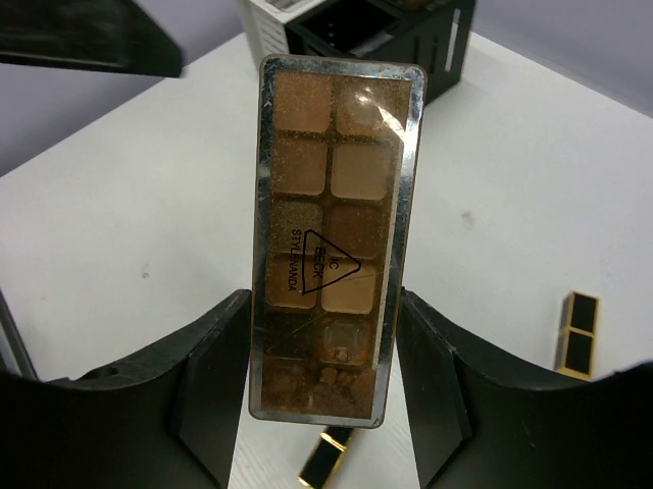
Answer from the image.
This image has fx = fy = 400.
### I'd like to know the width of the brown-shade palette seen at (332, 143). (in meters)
0.046

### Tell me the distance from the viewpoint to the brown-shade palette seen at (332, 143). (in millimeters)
127

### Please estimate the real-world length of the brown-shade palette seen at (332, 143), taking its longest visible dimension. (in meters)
0.125

